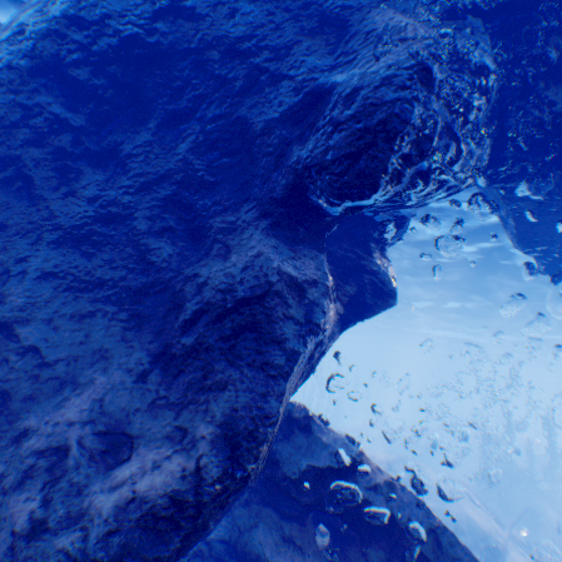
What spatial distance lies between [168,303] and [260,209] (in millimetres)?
1815

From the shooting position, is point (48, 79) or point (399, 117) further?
point (48, 79)

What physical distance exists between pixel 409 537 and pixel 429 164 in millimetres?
4679

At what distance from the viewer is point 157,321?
18.5 feet

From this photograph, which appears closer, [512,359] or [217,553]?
[217,553]

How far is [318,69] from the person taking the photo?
534cm

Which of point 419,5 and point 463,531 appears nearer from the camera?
point 419,5

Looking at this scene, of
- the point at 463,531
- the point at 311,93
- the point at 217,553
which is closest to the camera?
the point at 311,93

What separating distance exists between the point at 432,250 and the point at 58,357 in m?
17.7

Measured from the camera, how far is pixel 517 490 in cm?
2481

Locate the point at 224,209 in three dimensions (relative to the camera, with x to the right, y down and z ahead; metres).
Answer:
(-0.83, -1.09, 5.85)

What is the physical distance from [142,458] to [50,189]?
4.08 metres

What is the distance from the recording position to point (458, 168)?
5564mm

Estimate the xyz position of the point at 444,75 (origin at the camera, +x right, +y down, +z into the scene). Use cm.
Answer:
(214, -269, 487)

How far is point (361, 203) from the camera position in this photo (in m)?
4.85

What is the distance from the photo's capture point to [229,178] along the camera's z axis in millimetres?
5987

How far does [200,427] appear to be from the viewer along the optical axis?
4.58m

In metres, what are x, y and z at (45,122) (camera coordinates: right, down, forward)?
(-3.63, -2.48, 6.00)

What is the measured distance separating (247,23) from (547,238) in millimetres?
7569

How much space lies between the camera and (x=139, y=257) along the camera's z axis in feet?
19.2

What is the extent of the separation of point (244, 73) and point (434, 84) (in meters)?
2.86

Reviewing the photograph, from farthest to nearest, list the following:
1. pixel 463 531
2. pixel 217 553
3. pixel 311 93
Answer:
pixel 463 531, pixel 217 553, pixel 311 93

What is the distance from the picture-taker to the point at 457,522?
17775mm
